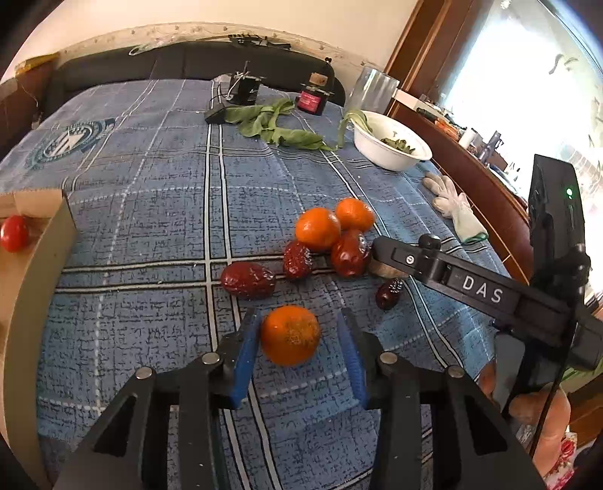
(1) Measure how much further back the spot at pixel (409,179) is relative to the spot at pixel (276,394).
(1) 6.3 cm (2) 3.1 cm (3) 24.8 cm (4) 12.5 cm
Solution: 3
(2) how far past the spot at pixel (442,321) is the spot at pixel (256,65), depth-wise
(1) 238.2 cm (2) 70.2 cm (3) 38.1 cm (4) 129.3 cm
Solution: 2
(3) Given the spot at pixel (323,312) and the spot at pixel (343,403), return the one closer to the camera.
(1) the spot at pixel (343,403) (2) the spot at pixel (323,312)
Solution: 1
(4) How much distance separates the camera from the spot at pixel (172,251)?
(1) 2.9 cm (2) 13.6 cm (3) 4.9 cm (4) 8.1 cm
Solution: 2
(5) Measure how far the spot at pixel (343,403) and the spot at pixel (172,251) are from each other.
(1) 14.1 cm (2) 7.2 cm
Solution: 1
